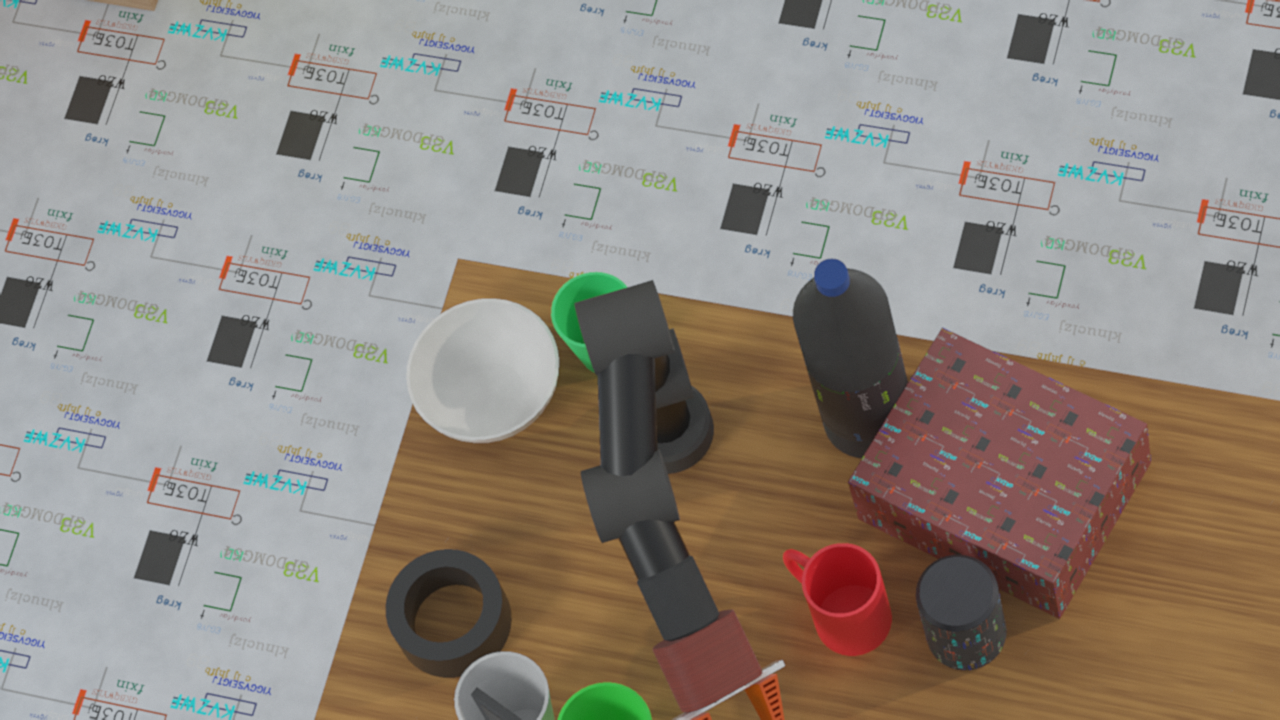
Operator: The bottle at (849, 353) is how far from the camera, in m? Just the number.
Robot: 3.34
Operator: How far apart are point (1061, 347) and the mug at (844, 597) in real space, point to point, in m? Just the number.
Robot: 0.90
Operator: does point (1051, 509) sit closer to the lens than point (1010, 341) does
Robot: yes
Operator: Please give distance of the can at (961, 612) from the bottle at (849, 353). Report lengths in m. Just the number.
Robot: 0.25
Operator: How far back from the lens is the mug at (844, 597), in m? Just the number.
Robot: 3.49
